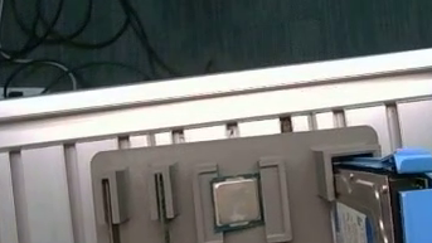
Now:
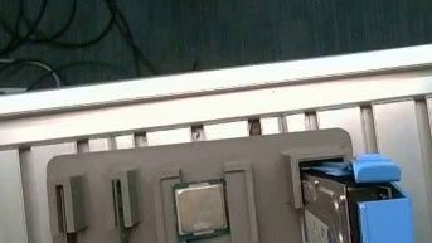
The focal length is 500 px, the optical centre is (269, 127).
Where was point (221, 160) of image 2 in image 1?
[255, 156]
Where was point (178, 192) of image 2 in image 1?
[215, 185]
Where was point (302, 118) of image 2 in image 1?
[331, 116]
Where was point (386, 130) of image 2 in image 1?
[409, 127]
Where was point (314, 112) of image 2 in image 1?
[341, 110]
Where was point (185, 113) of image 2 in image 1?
[220, 112]
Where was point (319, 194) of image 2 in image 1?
[355, 186]
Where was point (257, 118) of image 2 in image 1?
[288, 116]
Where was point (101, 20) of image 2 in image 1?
[116, 21]
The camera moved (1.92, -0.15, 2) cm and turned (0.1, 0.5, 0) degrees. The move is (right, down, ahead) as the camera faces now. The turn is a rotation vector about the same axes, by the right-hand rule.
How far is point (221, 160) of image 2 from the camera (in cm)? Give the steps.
In image 1: (255, 156)
Lens distortion: small
With the camera's turn undone = (255, 156) rotated by (-0.1, -0.5, 0) degrees = (251, 157)
Disparity in x = 251 - 221 = 30 px
Pixels from centre = 251 - 269 = -18 px
Depth = (focal length · move right - pixels from centre · move ahead) / disparity = (500 · 1.92 - (-18) · 2) / 30 = (960 - (-36)) / 30 = 996 / 30 = 33.2 cm
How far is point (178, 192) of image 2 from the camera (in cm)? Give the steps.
In image 1: (215, 185)
Lens distortion: small
With the camera's turn undone = (215, 185) rotated by (-0.1, -0.5, 0) degrees = (211, 186)
Disparity in x = 211 - 178 = 33 px
Pixels from centre = 211 - 269 = -58 px
Depth = (focal length · move right - pixels from centre · move ahead) / disparity = (500 · 1.92 - (-58) · 2) / 33 = (960 - (-116)) / 33 = 1076 / 33 = 32.6 cm
